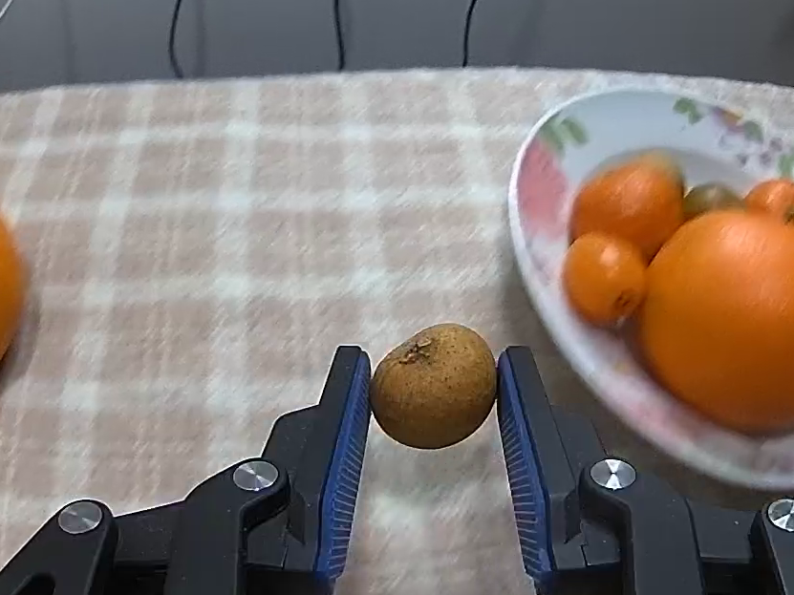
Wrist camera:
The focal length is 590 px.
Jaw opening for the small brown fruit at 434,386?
approximately 1in
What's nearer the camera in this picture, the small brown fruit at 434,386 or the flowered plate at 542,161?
the small brown fruit
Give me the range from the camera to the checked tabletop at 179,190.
approximately 8in
